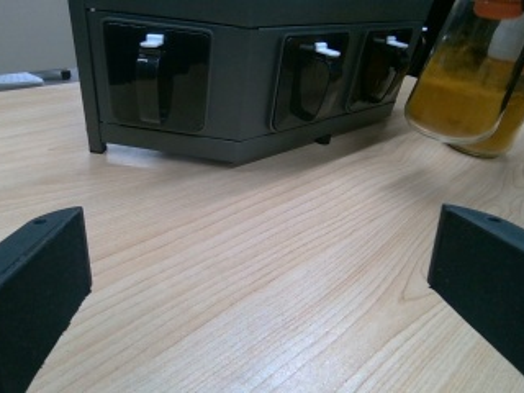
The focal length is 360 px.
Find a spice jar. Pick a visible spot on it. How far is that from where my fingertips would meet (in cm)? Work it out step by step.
Where the fingertips would meet: at (251, 220), depth ≈ 11.4 cm
Spice jar: at (462, 89), depth ≈ 27.6 cm
Forward = object depth - fingertip depth = 27.6 - 11.4 = 16.2 cm
Right of the fingertips ≈ 17.9 cm
Down from the fingertips ≈ -9.2 cm
Straight-line distance = √(forward² + right² + down²) = √(16.2² + 17.9² + (-9.2)²) = 25.8 cm
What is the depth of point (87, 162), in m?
0.333
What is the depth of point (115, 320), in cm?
19.2
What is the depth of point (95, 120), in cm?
32.5
